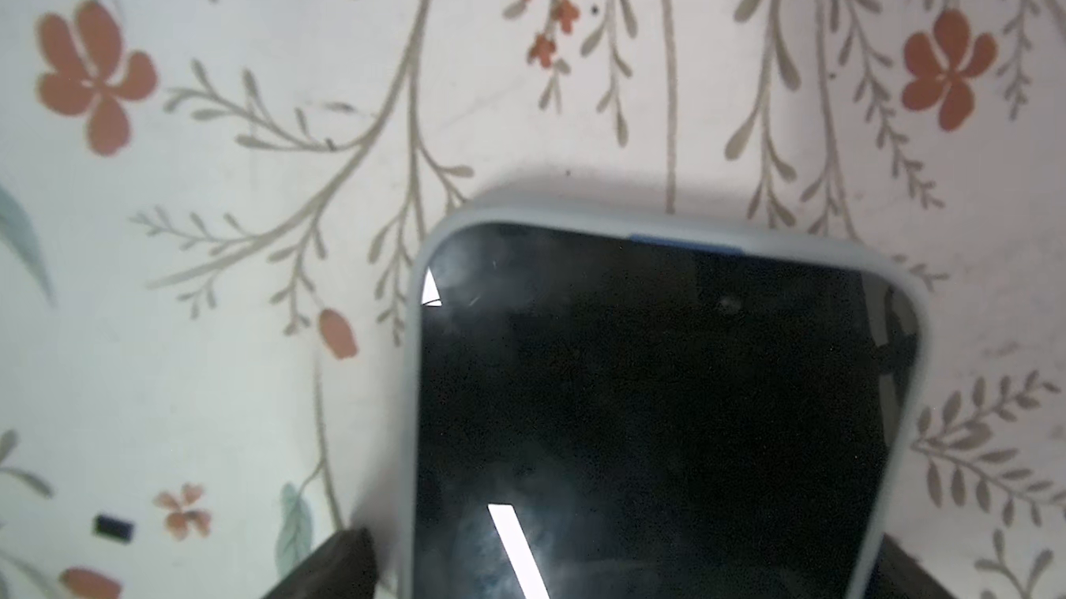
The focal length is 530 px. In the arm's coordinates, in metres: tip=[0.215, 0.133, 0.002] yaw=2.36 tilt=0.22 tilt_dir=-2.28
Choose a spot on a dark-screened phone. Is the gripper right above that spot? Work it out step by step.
Dark-screened phone: pixel (655, 442)
Where the gripper would land: (601, 562)
Error right in the picture ≈ 0.008 m
Error up in the picture ≈ 0.028 m
Picture right, in the arm's axes = (cos(yaw), sin(yaw)) = (cos(2.36), sin(2.36)) = (-0.710, 0.704)
Picture up, in the arm's axes = (-sin(yaw), cos(yaw)) = (-0.704, -0.710)
Move = error right × picture right + error up × picture up = 0.008 × (-0.710, 0.704) + 0.028 × (-0.704, -0.710) = (-0.025, -0.014) m
New position = tip + move = (0.215, 0.133) + (-0.025, -0.014) = (0.190, 0.119) m
Distance to move = √((-0.025)² + (-0.014)²) = 0.029 m
Lined up (within 0.02 m)? 0.029 ≥ 0.02, so no
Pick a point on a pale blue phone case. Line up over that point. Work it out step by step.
Pale blue phone case: pixel (408, 442)
Where the gripper would land: (601, 562)
Error right in the picture ≈ -0.030 m
Error up in the picture ≈ 0.027 m
Picture right, in the arm's axes = (cos(yaw), sin(yaw)) = (cos(2.36), sin(2.36)) = (-0.710, 0.704)
Picture up, in the arm's axes = (-sin(yaw), cos(yaw)) = (-0.704, -0.710)
Move = error right × picture right + error up × picture up = -0.030 × (-0.710, 0.704) + 0.027 × (-0.704, -0.710) = (0.002, -0.040) m
New position = tip + move = (0.215, 0.133) + (0.002, -0.040) = (0.217, 0.093) m
Distance to move = √(0.002² + (-0.040)²) = 0.040 m
Already lined up (within 0.02 m)? 0.040 ≥ 0.02, so no
